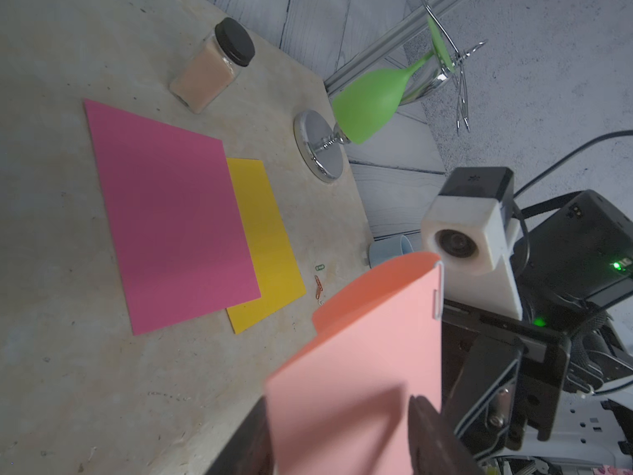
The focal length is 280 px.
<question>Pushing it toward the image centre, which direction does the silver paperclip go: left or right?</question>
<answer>Left</answer>
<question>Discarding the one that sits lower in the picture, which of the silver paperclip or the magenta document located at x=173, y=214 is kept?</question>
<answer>The magenta document</answer>
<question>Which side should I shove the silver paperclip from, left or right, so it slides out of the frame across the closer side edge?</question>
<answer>Left</answer>
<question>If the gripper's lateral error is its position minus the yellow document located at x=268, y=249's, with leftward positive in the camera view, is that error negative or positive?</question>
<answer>Negative</answer>
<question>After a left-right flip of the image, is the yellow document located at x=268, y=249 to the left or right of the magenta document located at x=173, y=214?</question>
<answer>Left</answer>
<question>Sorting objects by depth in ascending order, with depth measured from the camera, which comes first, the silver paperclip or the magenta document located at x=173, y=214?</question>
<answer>The silver paperclip</answer>
